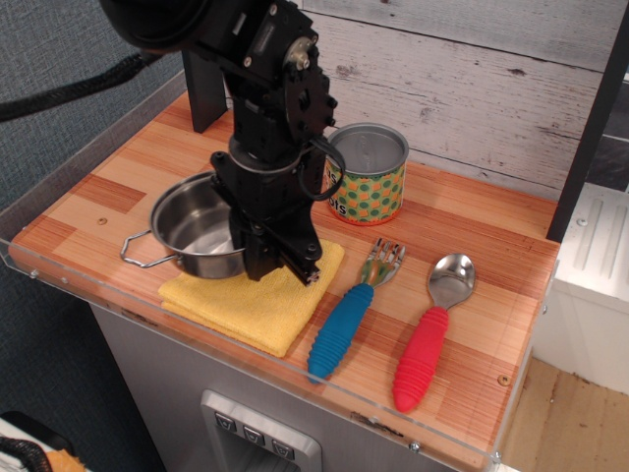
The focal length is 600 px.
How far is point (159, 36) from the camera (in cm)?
19.6
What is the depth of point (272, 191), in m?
0.334
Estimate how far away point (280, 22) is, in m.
0.241
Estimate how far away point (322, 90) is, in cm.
29.6
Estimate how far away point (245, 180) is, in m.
0.341
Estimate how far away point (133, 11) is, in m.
0.188
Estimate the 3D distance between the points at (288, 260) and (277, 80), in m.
0.127
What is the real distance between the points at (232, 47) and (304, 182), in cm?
12.5
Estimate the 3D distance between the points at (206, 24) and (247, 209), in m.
0.168
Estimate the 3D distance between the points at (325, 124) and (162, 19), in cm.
14.3
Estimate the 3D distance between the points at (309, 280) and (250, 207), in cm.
5.6
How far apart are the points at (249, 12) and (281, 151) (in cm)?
9.3
